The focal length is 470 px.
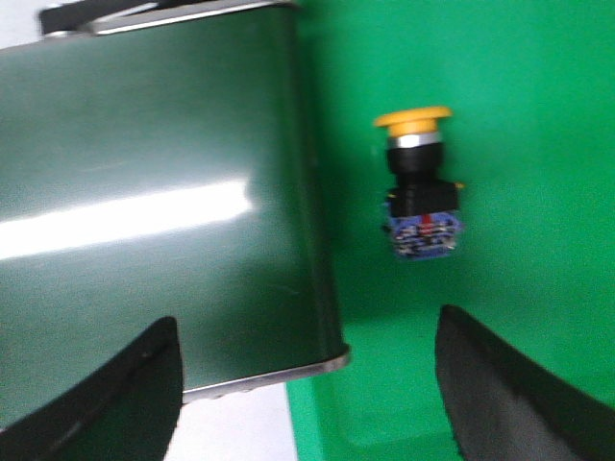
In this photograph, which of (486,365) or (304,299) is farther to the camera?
(304,299)

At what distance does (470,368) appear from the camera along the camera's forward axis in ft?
0.31

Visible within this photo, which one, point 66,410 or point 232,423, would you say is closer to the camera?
point 66,410

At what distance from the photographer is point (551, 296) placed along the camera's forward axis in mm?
272

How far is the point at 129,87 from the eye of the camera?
19.9 centimetres

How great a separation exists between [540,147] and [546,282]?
0.08 metres

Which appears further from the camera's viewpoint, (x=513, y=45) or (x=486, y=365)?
(x=513, y=45)

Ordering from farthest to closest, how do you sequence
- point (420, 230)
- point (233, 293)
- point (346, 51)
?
point (346, 51) > point (420, 230) > point (233, 293)

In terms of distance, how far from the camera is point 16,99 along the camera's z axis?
0.652ft

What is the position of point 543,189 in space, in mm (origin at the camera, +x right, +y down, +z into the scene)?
(132, -18, 269)

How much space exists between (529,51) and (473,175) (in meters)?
0.08

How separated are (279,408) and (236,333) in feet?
0.33

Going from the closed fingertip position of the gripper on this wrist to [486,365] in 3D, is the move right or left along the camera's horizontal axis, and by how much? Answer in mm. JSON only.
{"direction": "right", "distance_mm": 32}

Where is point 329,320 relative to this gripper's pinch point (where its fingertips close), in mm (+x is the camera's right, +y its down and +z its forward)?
(7, 12, 89)

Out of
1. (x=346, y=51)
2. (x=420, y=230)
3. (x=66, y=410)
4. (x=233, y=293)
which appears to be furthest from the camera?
(x=346, y=51)

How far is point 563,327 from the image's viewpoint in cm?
27.3

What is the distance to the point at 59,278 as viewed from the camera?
201 mm

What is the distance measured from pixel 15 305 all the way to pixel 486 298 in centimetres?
23.7

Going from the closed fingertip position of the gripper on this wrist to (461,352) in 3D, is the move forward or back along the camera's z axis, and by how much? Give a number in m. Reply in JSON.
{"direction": "back", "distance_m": 0.018}

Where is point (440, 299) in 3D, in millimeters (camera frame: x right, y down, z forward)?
(74, 45, 271)

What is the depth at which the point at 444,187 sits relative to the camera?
24.0 centimetres

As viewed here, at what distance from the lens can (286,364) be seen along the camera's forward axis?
0.20 meters

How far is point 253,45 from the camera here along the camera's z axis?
20.2cm

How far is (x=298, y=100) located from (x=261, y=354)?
0.11 m

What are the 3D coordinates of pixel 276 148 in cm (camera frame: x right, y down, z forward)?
(-1.5, -3.1, 20.3)

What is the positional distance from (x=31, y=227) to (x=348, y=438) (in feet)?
0.66

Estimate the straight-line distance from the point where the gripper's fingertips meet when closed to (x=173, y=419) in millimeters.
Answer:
36
